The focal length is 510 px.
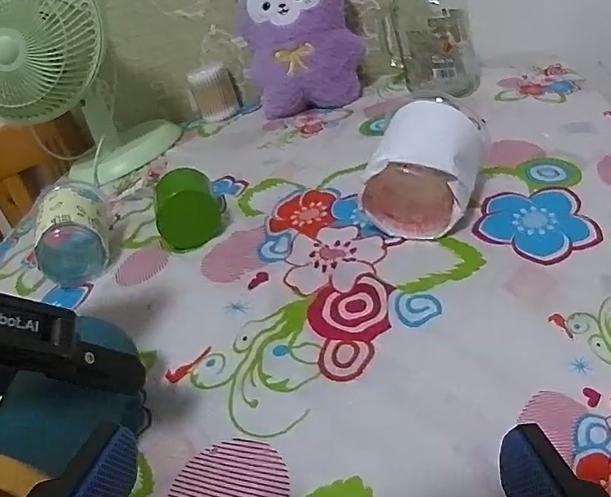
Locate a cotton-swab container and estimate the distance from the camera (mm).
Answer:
(212, 92), 655 mm

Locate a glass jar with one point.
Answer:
[433,30]

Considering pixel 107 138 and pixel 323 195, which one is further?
pixel 107 138

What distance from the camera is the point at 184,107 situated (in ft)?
2.358

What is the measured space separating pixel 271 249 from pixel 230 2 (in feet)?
1.444

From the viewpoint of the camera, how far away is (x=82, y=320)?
0.808 ft

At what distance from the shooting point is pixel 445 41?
47.5 cm

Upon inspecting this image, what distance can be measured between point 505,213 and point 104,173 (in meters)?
0.492

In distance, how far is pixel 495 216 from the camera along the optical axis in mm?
306

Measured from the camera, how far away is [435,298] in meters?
0.259

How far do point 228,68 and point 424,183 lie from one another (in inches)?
18.87

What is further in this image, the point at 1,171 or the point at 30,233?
the point at 1,171

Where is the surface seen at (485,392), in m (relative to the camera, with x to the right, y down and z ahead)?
(0.077, 0.061, 0.202)

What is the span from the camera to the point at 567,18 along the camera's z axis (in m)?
0.555

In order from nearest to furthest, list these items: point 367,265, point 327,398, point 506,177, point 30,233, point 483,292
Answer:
1. point 327,398
2. point 483,292
3. point 367,265
4. point 506,177
5. point 30,233

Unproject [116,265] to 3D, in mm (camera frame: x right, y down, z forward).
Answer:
(-156, 12, 399)

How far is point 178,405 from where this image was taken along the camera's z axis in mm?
248

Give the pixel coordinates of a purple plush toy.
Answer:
(294, 30)

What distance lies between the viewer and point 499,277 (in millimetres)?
259

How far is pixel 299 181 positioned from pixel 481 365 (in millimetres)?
259

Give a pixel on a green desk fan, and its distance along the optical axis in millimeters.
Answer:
(27,51), 472 millimeters
